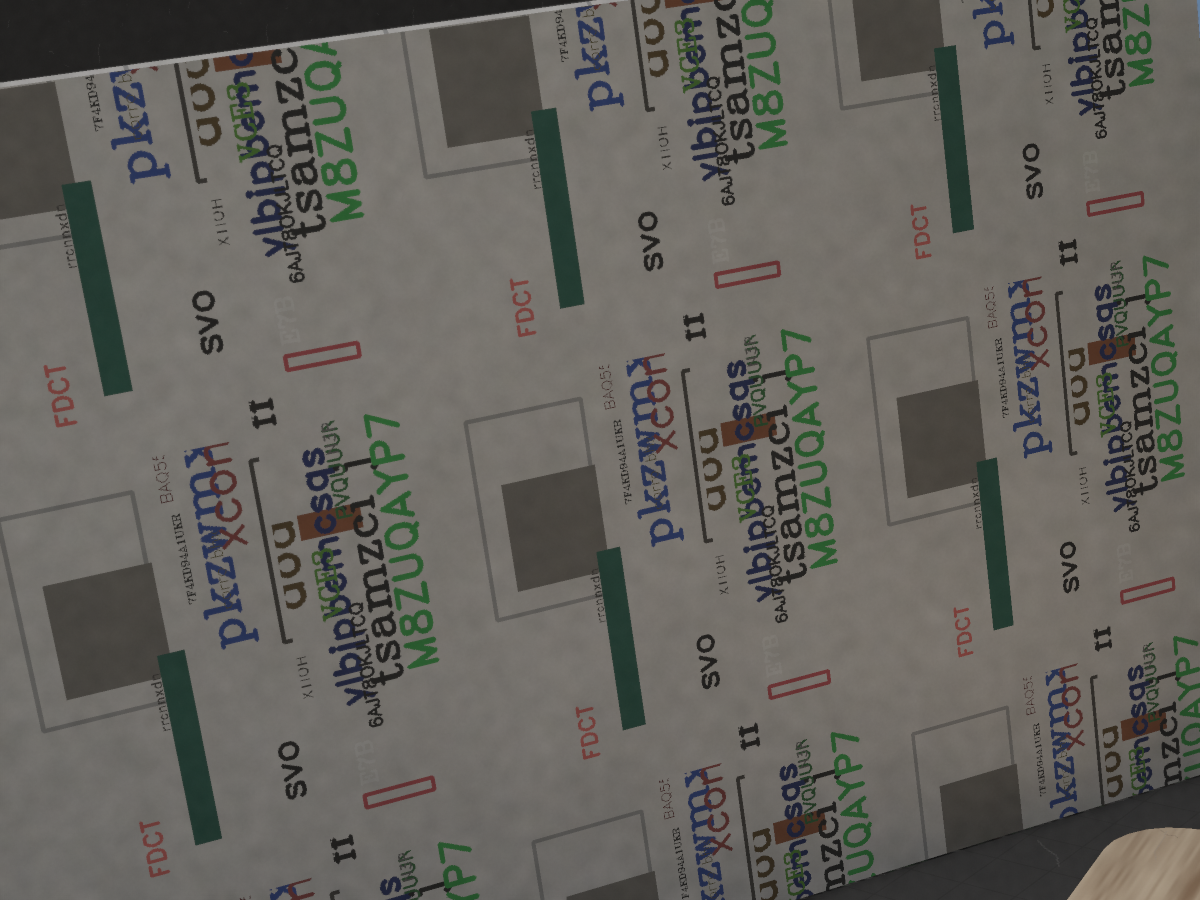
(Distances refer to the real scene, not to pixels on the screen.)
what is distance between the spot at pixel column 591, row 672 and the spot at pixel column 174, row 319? Roughly 10.5 centimetres
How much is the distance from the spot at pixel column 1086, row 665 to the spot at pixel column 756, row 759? Roughly 7.9 centimetres
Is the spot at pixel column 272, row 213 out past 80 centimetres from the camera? No
